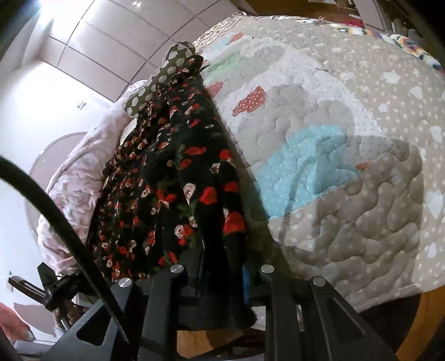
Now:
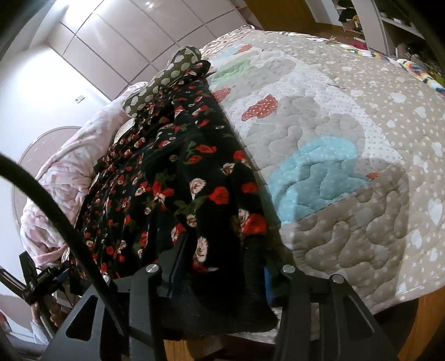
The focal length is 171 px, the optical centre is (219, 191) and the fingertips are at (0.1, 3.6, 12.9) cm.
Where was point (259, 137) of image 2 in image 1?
[248, 132]
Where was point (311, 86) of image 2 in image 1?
[299, 72]
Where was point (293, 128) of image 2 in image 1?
[280, 120]
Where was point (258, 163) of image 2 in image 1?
[248, 160]
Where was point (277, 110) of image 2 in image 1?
[265, 103]
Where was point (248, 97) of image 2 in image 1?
[239, 90]
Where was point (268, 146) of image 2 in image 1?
[257, 141]
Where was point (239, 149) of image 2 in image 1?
[226, 147]
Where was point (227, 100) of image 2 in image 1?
[219, 94]
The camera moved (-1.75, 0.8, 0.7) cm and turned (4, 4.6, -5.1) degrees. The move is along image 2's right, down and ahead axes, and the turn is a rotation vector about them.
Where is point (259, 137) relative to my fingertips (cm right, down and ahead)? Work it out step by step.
In image 1: (248, 132)
Lens distortion: small
Without the rotation = (248, 132) rotated by (-4, -4.6, 5.1) degrees = (238, 148)
Parallax in x = 238 − 259 = -21 px
Pixels from centre = 238 − 219 = 19 px
Depth = (focal length × move right − pixels from centre × move ahead) ÷ parallax = (171 × (-1.75) − 19 × 0.7) ÷ (-21) = (-299.25 − 13.3) ÷ (-21) = -312.55 ÷ (-21) = 14.9 cm
Right of the camera ≈ 3.7 cm
Down from the camera ≈ -5.0 cm
Offset = (right, down, depth) − fingertips = (3.7, -5.0, 14.9) − (0.1, 3.6, 12.9) = (3.6, -8.6, 2.0) cm
Would closing now pinch that exact spot? no
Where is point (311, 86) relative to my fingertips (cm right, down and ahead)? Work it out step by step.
In image 1: (299, 72)
Lens distortion: too large to triangulate
Estimated depth ≈ 14.6 cm
Right of the camera ≈ 10.4 cm
Down from the camera ≈ -12.0 cm
Offset = (right, down, depth) − fingertips = (10.4, -12.0, 14.6) − (0.1, 3.6, 12.9) = (10.3, -15.6, 1.7) cm
Would closing now pinch that exact spot? no
